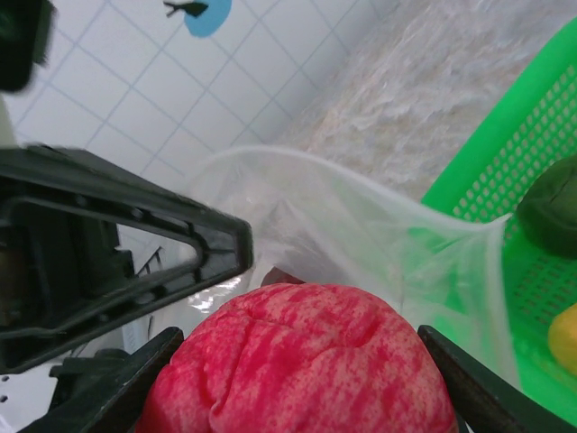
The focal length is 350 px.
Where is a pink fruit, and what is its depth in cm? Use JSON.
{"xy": [305, 358], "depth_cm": 5.9}
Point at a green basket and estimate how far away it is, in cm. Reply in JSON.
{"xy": [527, 133], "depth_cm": 24.1}
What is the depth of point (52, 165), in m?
0.106
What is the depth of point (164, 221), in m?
0.103
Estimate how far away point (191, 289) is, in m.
0.106
